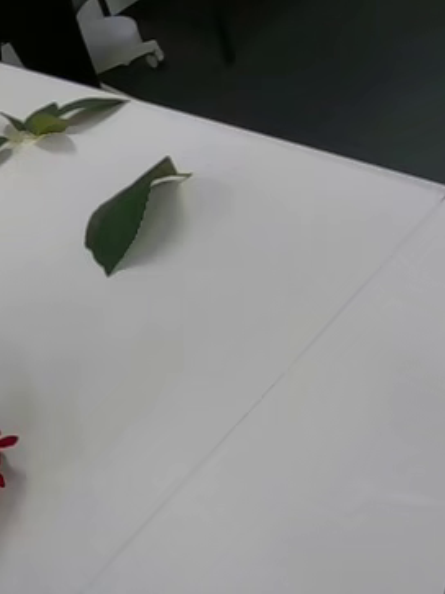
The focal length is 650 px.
Question: If I'm looking through this camera, how far away is the surface at 254,480 in centimeters?
Answer: 32 centimetres

Question: Please report the distance between the lens and the surface at 213,305. [centimeters]
Answer: 41 centimetres

Question: Along the viewing direction, how far away is the surface at 41,167 in centimeters?
Answer: 58 centimetres

